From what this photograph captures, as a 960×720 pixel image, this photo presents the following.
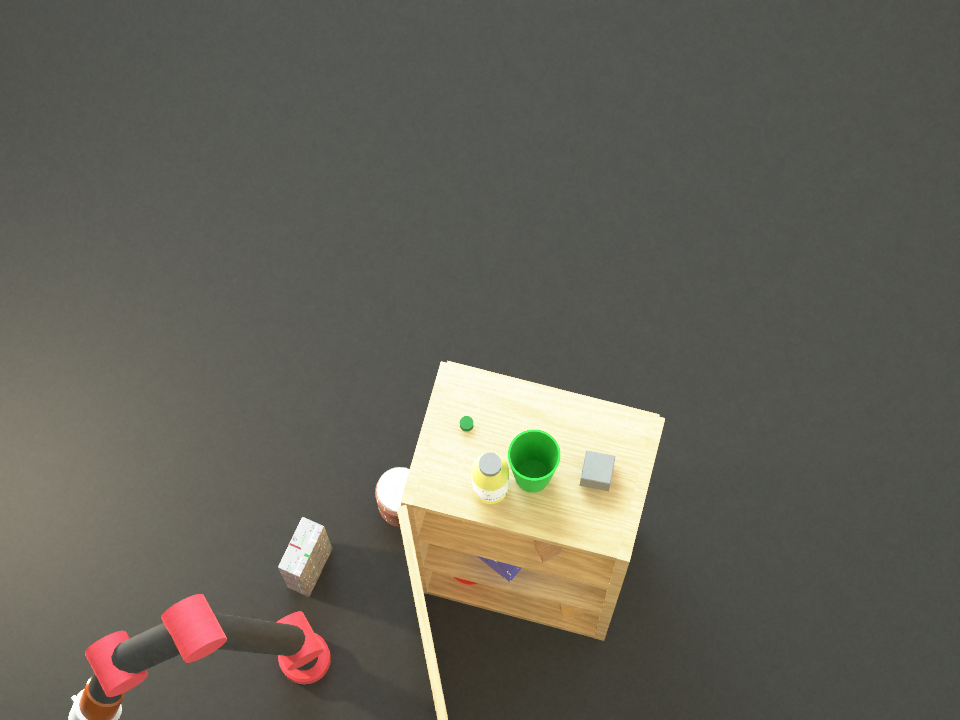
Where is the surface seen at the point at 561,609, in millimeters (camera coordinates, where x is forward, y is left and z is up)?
(3146, -135, -413)

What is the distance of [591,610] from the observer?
2.972 m

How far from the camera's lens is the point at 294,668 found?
3.005m

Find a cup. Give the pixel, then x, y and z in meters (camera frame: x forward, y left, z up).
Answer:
(533,459), at (2.626, -0.074, -0.137)

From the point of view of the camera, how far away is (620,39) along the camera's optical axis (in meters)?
3.527

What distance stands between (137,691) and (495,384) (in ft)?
3.037

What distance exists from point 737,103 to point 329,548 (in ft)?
3.635

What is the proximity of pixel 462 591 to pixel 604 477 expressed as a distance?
0.679 m

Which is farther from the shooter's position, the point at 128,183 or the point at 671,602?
the point at 128,183

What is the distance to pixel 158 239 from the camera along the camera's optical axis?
3.409 meters

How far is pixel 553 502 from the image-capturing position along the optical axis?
8.567 ft

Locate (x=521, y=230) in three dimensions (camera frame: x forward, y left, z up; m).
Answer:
(3.410, -0.074, 0.232)

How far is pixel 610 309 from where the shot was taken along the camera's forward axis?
3361mm

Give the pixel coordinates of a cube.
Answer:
[546,550]

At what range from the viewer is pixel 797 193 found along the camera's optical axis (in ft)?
11.248

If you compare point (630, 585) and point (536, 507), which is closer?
point (536, 507)

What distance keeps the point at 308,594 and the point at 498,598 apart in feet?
1.044

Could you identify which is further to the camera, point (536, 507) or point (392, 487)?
point (392, 487)

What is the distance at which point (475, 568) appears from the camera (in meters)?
2.994
